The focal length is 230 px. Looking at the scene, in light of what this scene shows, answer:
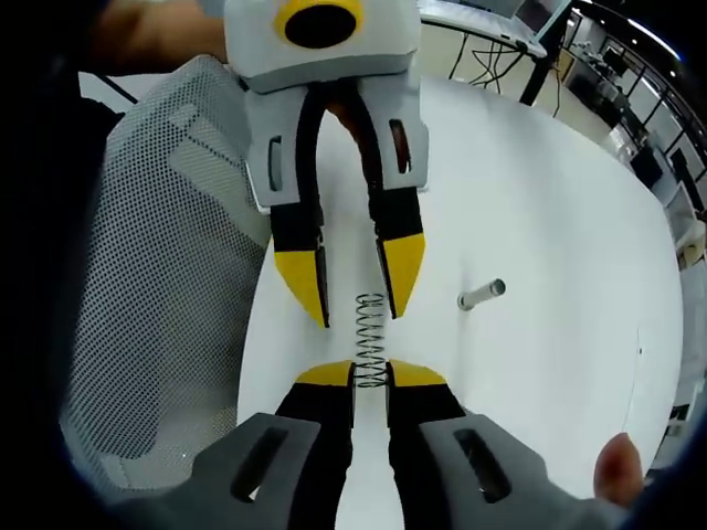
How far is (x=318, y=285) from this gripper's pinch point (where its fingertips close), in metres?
0.058

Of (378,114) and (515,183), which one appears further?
(515,183)

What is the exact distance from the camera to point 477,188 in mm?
233

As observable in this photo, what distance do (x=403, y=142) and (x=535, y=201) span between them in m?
0.241

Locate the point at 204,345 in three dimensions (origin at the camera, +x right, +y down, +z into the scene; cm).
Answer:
(-15.7, 8.2, 18.6)

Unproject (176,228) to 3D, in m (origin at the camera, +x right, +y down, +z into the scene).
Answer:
(-0.160, -0.030, 0.155)

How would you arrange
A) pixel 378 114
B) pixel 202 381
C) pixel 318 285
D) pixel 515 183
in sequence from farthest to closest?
pixel 515 183, pixel 202 381, pixel 318 285, pixel 378 114

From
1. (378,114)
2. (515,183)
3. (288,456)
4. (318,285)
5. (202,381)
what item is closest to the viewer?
(288,456)

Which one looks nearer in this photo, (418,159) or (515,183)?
(418,159)

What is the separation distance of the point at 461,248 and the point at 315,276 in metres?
0.153

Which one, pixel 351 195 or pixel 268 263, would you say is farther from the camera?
pixel 351 195

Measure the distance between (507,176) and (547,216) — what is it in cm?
7.3

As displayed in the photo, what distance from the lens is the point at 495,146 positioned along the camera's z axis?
26.1 centimetres

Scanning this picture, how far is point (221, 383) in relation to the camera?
198 millimetres

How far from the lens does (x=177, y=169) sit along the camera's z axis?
14.2 cm

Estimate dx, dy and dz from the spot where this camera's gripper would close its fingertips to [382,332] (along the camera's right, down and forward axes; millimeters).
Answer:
(13, -5, 58)

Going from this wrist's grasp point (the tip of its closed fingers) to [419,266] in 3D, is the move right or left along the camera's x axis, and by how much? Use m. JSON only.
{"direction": "right", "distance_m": 0.023}

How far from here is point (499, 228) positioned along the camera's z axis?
216 mm

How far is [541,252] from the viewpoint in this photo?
0.678 feet

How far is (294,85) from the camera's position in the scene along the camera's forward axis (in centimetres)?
8.0

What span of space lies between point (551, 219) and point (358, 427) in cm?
31.5

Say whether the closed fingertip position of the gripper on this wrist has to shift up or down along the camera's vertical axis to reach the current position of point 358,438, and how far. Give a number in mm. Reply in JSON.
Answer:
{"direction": "down", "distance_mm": 82}

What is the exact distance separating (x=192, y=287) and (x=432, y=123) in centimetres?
34.7

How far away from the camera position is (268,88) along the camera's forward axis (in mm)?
78

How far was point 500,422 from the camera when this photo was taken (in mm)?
150

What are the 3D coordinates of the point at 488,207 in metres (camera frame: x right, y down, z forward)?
(0.138, -0.061, 0.224)

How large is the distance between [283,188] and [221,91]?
0.542ft
